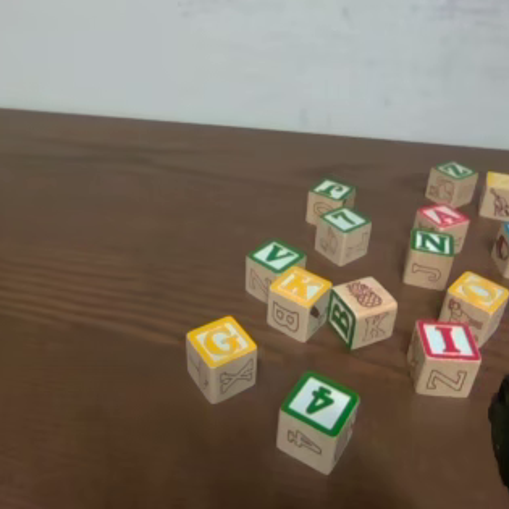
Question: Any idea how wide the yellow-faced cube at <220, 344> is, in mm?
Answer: 40 mm.

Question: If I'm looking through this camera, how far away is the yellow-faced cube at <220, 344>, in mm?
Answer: 287 mm.

